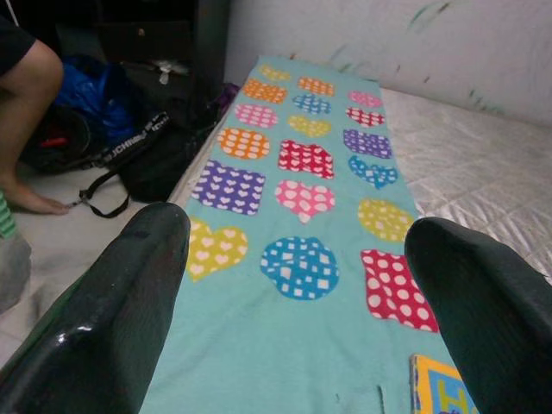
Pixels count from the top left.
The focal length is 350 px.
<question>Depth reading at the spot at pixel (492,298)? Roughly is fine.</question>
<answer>7cm</answer>
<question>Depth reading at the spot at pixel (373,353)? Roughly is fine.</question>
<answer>47cm</answer>
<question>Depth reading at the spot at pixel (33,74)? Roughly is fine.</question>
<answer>85cm</answer>
